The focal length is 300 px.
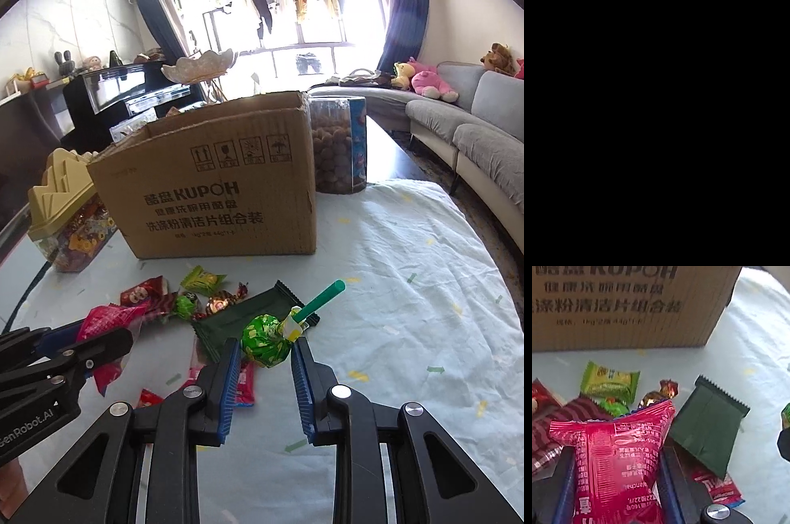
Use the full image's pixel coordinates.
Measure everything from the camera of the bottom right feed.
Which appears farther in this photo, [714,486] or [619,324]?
[619,324]

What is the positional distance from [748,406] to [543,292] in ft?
0.647

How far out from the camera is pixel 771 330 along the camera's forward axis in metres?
0.364

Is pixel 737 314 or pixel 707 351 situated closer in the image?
pixel 707 351

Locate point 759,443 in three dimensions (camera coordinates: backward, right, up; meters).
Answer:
(-0.245, 0.084, -0.041)

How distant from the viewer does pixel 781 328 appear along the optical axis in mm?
370

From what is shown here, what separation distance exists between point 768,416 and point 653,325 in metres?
0.133

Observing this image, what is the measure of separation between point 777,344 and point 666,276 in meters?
0.192

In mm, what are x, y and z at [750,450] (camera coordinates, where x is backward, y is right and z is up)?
(-238, 74, -45)

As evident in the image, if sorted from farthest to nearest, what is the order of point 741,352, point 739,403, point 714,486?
1. point 741,352
2. point 739,403
3. point 714,486

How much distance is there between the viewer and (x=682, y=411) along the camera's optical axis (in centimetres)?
21.8

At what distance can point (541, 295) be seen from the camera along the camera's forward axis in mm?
198

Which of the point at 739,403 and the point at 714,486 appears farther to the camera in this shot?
the point at 739,403

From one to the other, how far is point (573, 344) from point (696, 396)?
113mm

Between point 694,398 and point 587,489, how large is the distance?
0.480 feet

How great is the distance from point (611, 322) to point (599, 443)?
15.2 centimetres

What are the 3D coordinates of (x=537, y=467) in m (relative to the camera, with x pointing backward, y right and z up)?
(-0.168, -0.073, -0.045)

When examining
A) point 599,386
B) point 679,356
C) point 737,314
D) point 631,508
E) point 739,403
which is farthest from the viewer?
point 737,314

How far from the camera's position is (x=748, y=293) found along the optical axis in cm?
40.1

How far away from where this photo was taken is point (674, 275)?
0.217m

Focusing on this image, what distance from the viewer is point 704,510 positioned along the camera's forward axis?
81 millimetres

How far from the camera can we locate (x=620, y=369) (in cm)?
25.8

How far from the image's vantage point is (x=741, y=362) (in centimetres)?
30.5
